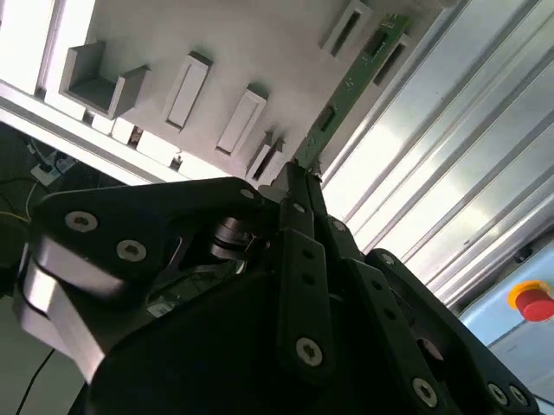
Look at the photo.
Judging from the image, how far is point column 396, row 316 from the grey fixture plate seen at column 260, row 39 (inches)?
8.5 in.
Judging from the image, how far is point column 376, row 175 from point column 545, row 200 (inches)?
6.2 in.
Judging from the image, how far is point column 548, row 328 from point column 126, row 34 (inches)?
18.4 in.
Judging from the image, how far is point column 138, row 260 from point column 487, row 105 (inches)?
11.4 in.
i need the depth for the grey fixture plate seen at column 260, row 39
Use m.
0.242 m.
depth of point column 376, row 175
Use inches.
11.8 in.
